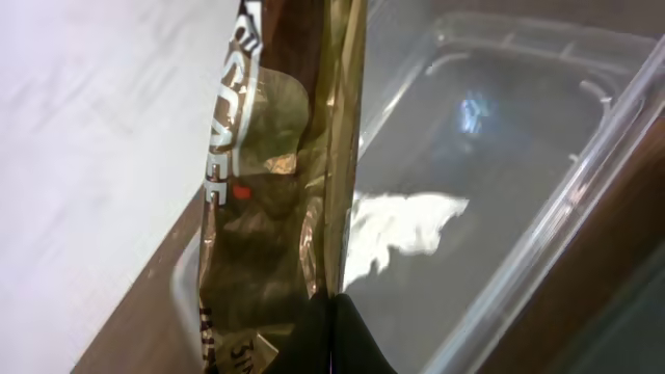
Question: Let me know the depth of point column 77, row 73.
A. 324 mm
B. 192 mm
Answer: A

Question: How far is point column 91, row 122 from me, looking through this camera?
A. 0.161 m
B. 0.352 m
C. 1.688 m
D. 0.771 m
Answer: B

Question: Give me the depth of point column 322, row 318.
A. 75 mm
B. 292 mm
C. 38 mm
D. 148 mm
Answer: A

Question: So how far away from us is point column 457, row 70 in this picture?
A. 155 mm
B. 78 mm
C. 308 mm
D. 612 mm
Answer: C

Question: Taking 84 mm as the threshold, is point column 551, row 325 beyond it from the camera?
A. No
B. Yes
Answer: B

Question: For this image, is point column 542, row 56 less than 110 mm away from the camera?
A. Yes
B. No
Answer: B

